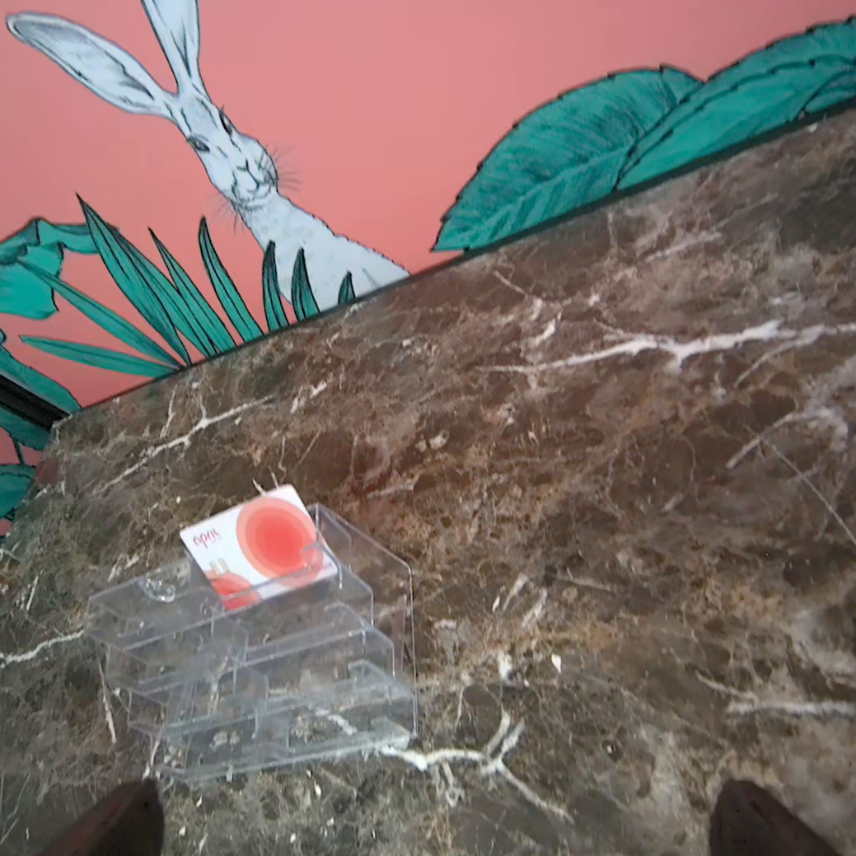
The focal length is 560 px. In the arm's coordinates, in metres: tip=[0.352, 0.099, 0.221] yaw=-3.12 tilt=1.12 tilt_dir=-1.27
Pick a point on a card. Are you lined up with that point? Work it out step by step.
Card: at (259, 554)
Going straight down, the gripper lands at: (655, 851)
Offset right in the picture: about -0.170 m
Offset up in the picture: about 0.138 m
Picture right, in the arm's axes = (cos(yaw), sin(yaw)) = (cos(-3.12), sin(-3.12)) = (-1.000, -0.022)
Picture up, in the arm's axes = (-sin(yaw), cos(yaw)) = (0.022, -1.000)
Move = offset right * picture right + offset up * picture up = -0.170 * (-1.000, -0.022) + 0.138 * (0.022, -1.000) = (0.173, -0.134) m
Goal = tip + move = (0.352, 0.099) + (0.173, -0.134) = (0.525, -0.035) m
Length of the move = sqrt(0.173^2 + (-0.134)^2) = 0.219 m
Lined up (within 0.02 m)? 0.219 >= 0.02, so no
